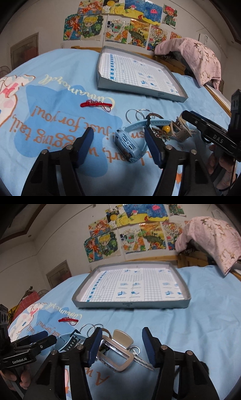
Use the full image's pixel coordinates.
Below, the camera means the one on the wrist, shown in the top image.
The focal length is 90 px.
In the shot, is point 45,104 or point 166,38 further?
point 166,38

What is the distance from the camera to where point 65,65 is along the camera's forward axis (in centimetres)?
22.6

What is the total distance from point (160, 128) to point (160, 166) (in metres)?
0.125

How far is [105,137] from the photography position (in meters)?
0.140

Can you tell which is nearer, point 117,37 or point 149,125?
point 149,125

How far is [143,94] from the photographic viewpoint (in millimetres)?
258

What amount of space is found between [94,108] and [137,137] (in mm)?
100

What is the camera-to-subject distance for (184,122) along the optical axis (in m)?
0.154

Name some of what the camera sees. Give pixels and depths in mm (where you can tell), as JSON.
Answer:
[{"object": "pink cloth", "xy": [195, 57]}, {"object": "red braided bracelet", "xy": [96, 104]}, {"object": "light blue watch", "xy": [128, 143], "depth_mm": 111}]

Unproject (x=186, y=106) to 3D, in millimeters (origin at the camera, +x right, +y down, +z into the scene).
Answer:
(259, 6, 290)

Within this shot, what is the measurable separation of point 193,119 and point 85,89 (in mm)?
246

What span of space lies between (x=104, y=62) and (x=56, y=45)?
3.728ft

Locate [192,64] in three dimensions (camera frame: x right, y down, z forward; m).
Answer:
(0.529, -0.294, 0.464)

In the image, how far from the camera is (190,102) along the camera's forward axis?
0.305 m

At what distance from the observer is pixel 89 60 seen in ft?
0.934

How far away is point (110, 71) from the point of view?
286mm

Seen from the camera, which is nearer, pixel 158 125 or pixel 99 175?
pixel 99 175

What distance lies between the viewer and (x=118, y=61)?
34.0 cm
